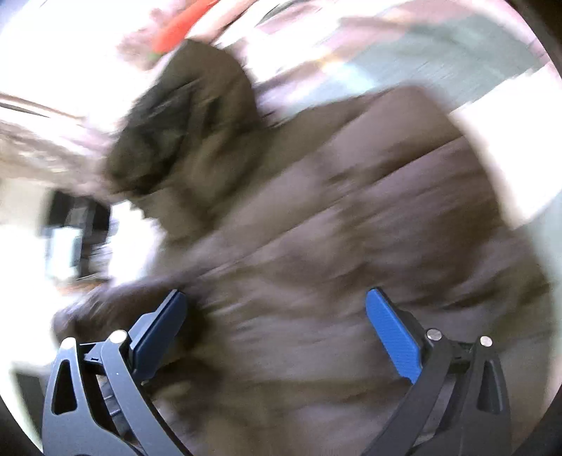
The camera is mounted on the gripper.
> Estimate depth: the jacket at [351, 217].
0.18m
> Could you estimate how far pixel [385, 329] is from the camera?
0.09m
> Would you say pixel [404, 234] sits under 0.3m away from the camera? (yes/no)
yes
> What's the distance to pixel [301, 233] from the camera position?
0.21m
> What's the distance from my viewpoint to pixel [407, 166]?
0.15m
